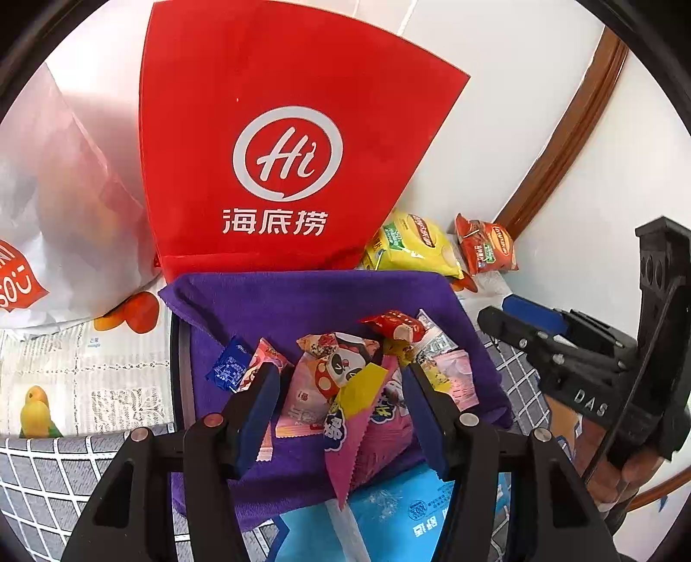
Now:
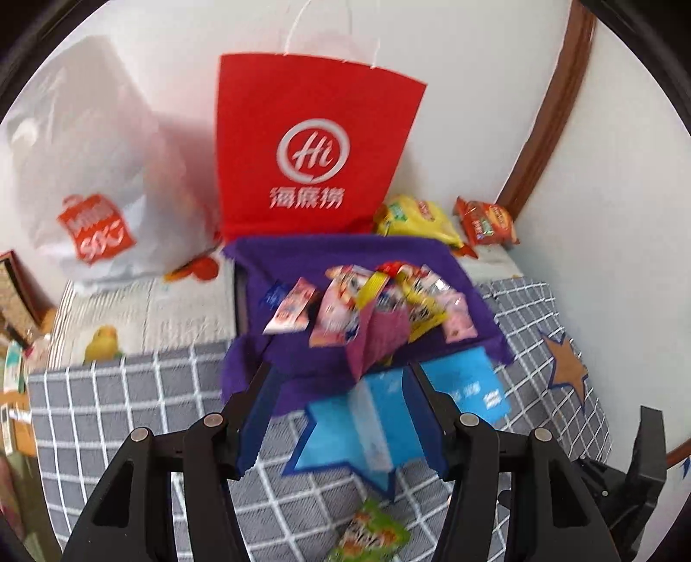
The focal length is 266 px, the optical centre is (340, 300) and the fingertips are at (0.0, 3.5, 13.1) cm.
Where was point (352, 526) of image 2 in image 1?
out of view
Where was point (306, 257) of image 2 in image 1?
[272, 303]
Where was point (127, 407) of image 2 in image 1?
[72, 497]
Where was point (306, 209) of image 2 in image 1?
[275, 235]
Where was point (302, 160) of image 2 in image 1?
[271, 167]
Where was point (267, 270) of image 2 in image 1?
[220, 322]
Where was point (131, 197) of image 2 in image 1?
[27, 235]
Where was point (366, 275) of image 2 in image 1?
[352, 345]
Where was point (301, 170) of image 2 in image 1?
[268, 182]
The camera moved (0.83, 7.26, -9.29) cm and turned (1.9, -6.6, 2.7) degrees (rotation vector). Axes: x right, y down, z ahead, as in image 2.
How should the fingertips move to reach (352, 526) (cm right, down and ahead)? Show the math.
Match in image 1: out of view, so can't triangulate
Depth by eye: about 17.3 cm
Right of the camera: about 1.1 cm
Down from the camera: about 20.2 cm
Offset = (right, down, depth) - fingertips = (1.1, 20.2, 17.3) - (0.0, 3.5, 13.1) = (1.1, 16.7, 4.2) cm
Is that point where the fingertips would close? no
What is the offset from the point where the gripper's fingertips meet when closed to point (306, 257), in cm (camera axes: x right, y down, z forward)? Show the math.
Match in image 1: (272, 303)
Lens distortion: small
Without the rotation = (272, 303) rotated by (-1.9, 6.6, -2.7) degrees = (304, 314)
Disparity in y = 314 - 257 = 57 px
Pixels from centre = 314 - 300 = 14 px
Depth = (focal length * move down - pixels from centre * move ahead) / disparity = (266 * 7.26 - 14 * (-9.29)) / 57 = (1931.16 - (-130.06)) / 57 = 2061.22 / 57 = 36.2 cm
Right of the camera = (x - centre x) * depth / focal length = (306 - 340) * 36.2 / 266 = -4.6 cm
Down from the camera = (y - centre y) * depth / focal length = (257 - 300) * 36.2 / 266 = -5.9 cm
Offset = (right, down, depth) - fingertips = (-4.6, -5.9, 36.2) - (0.0, 3.5, 13.1) = (-4.6, -9.4, 23.1) cm
Is that point where the fingertips would close? no
